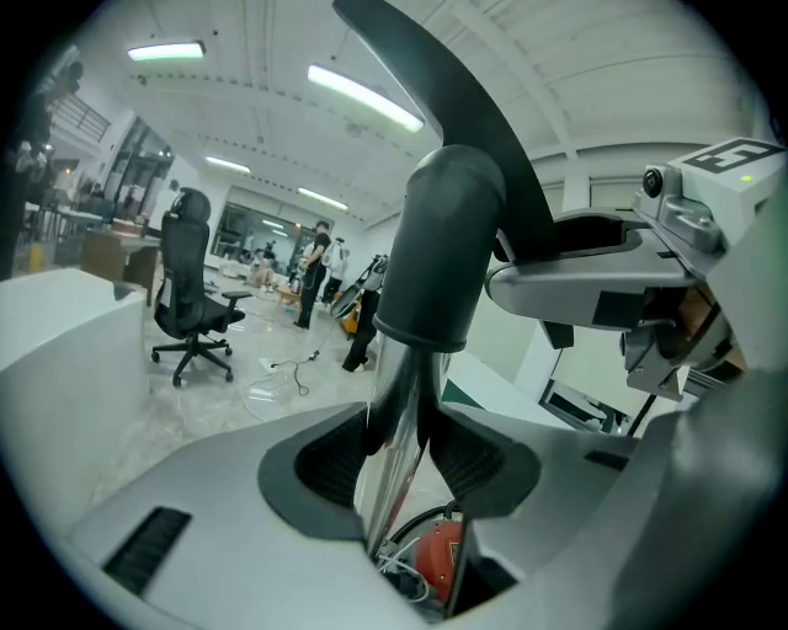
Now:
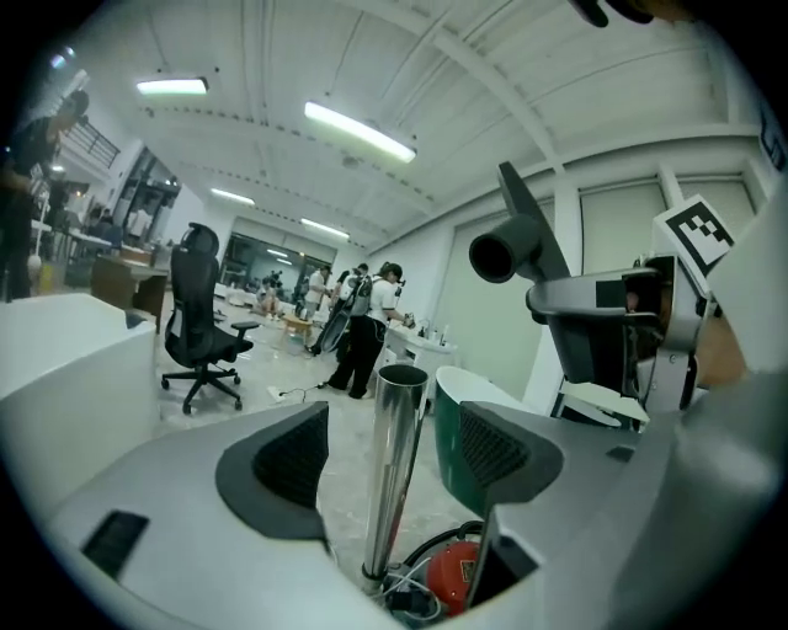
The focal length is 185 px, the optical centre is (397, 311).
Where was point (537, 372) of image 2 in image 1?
[531, 356]
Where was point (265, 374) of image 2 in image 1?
[257, 346]
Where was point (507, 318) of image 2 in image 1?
hidden
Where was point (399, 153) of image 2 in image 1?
[406, 122]
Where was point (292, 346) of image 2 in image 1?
[285, 318]
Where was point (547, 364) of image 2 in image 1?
[541, 350]
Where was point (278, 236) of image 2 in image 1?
[274, 206]
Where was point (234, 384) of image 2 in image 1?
[225, 355]
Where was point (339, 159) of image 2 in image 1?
[341, 126]
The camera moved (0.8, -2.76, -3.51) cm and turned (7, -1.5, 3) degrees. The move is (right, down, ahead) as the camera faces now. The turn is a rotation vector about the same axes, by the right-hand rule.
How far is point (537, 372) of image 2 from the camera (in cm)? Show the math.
In image 1: (531, 356)
Lens distortion: too large to triangulate
Depth: about 118.5 cm
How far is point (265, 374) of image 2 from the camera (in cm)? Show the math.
In image 1: (257, 346)
Lens distortion: too large to triangulate
Depth: about 161.2 cm
